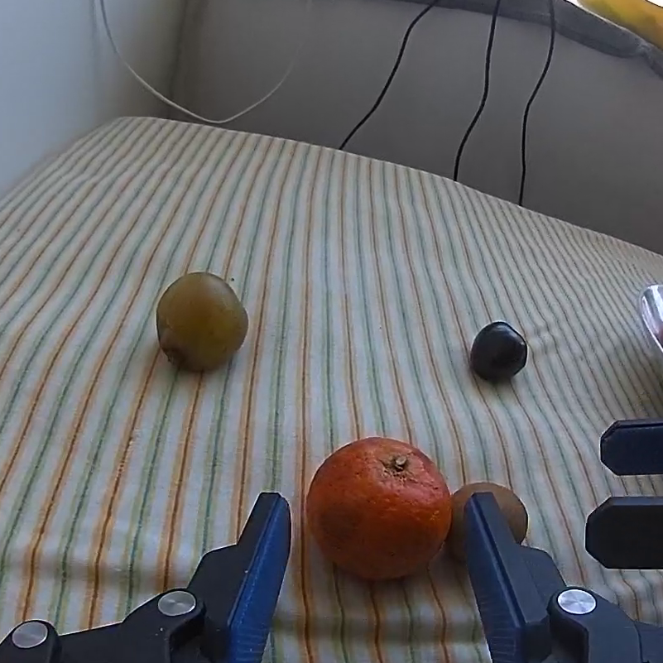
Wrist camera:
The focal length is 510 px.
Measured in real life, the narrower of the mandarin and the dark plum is the dark plum.
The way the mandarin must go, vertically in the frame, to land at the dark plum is up.
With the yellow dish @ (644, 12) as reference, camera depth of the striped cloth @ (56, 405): closer.
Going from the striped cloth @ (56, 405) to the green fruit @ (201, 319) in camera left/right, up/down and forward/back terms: 4.5 centimeters to the right, 2.8 centimeters up and 2.1 centimeters forward.
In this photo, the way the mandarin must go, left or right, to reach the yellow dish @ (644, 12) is right.
